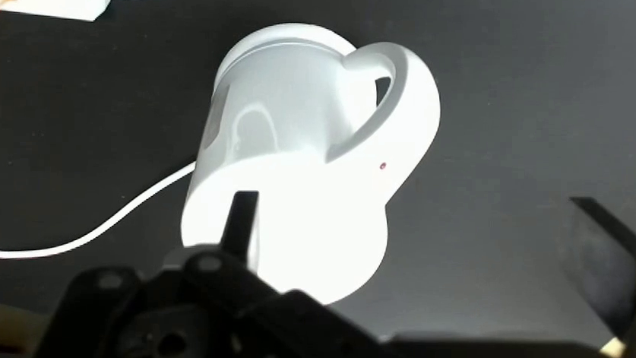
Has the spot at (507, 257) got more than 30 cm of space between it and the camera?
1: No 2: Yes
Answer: 2
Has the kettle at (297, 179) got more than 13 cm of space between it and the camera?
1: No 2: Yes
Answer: 2
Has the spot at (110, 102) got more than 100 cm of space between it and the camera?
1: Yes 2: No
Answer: 2
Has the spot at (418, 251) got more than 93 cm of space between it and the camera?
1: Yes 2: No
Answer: 2
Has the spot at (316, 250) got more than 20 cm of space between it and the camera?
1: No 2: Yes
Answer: 2
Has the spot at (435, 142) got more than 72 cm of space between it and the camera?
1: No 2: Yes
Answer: 1
